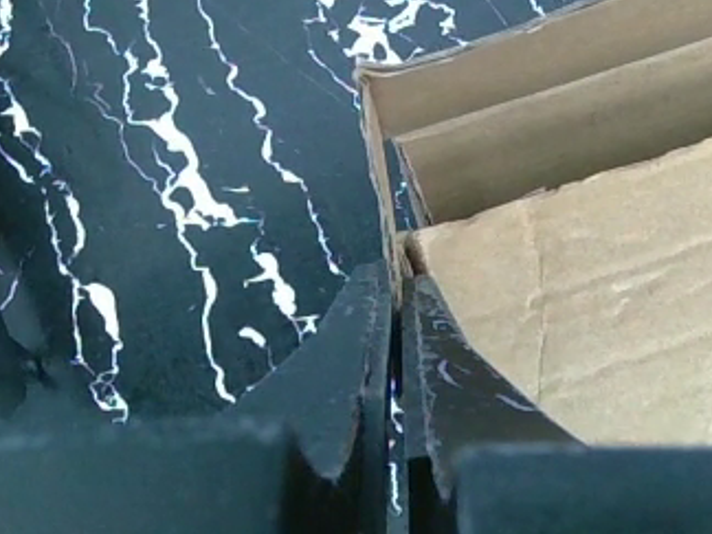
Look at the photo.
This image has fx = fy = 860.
Measure pixel (354,135) to pixel (110,40), straight line. Report lengths in cm. Round it.
Answer: About 13 cm
Please verify whether the lens is less than 20 cm from pixel (361,9). (yes/no)
Answer: No
For this image, determine the depth of pixel (519,113). Report lengths in cm. Round it.
Answer: About 16 cm
From where this photo was taken, how far away is pixel (110,40), in cm? Round it.
Answer: About 39 cm
